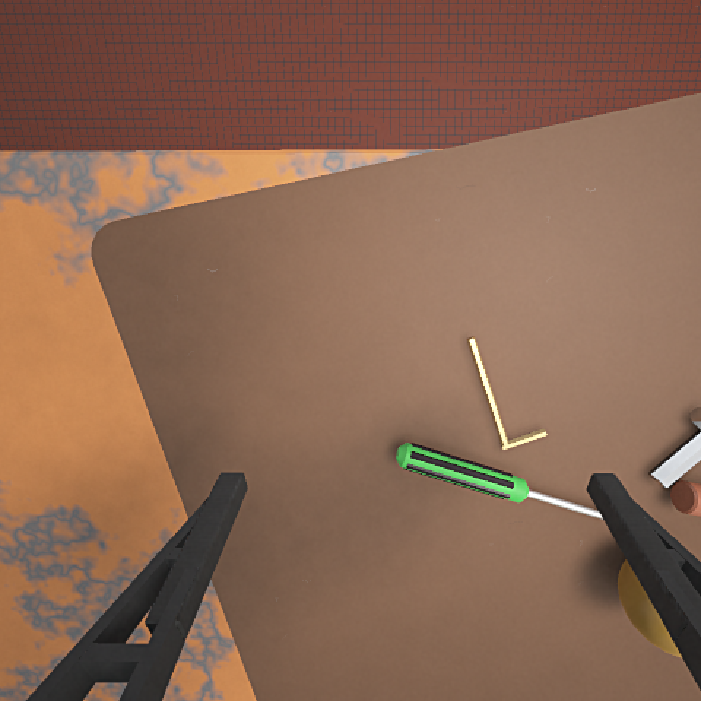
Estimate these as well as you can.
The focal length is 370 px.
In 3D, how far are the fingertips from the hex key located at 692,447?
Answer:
The gap is 15.3cm.
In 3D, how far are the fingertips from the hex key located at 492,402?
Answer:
The gap is 7.5cm.
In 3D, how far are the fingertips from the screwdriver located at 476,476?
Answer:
The gap is 7.1cm.
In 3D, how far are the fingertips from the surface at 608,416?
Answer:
The gap is 12.0cm.
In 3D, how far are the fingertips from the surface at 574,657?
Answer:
The gap is 19.9cm.
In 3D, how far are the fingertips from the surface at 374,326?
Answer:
The gap is 7.7cm.
